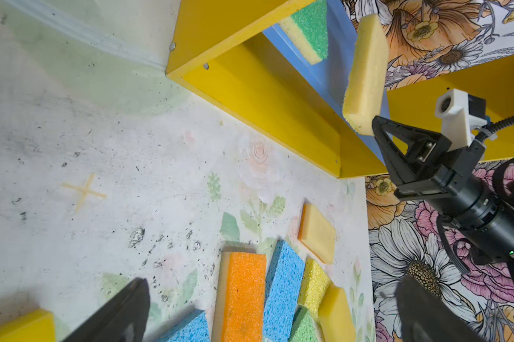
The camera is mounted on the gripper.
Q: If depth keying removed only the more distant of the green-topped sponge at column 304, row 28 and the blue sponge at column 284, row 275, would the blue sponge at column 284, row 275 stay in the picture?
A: no
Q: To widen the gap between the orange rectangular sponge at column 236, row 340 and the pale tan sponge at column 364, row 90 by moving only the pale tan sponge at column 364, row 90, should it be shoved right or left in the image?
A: right
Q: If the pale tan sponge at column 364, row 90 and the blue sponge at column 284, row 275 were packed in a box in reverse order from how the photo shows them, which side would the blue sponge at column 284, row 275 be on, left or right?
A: right
